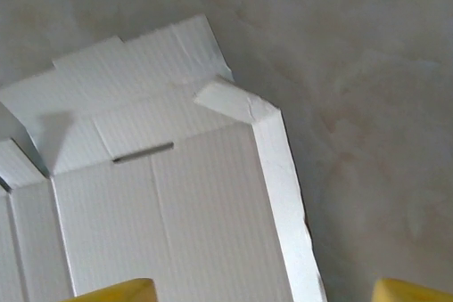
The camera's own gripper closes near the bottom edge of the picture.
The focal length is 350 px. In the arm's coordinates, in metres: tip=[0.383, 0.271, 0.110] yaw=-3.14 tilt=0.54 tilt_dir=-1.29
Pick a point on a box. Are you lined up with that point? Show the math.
Box: pixel (170, 187)
Spot straight below the gripper: (292, 242)
Error right in the image ≈ -0.070 m
Error up in the image ≈ 0.028 m
Image right, in the arm's axes = (cos(yaw), sin(yaw)) = (cos(-3.14), sin(-3.14)) = (-1.000, -0.002)
Image up, in the arm's axes = (-sin(yaw), cos(yaw)) = (0.002, -1.000)
Move = error right × image right + error up × image up = -0.070 × (-1.000, -0.002) + 0.028 × (0.002, -1.000) = (0.070, -0.028) m
New position = tip + move = (0.383, 0.271) + (0.070, -0.028) = (0.453, 0.243) m
Distance to move = √(0.070² + (-0.028)²) = 0.075 m
Lined up (within 0.02 m)? 0.075 ≥ 0.02, so no
